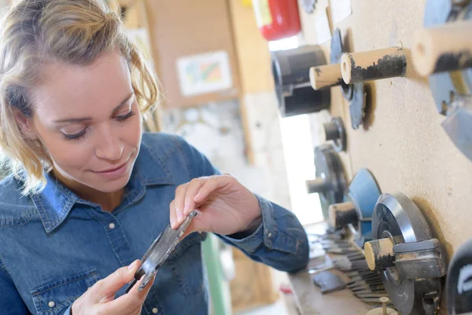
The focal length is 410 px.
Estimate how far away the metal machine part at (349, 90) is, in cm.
68.9
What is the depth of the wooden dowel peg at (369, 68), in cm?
51.6
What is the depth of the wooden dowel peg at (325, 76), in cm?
62.2
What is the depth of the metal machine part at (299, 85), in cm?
80.1
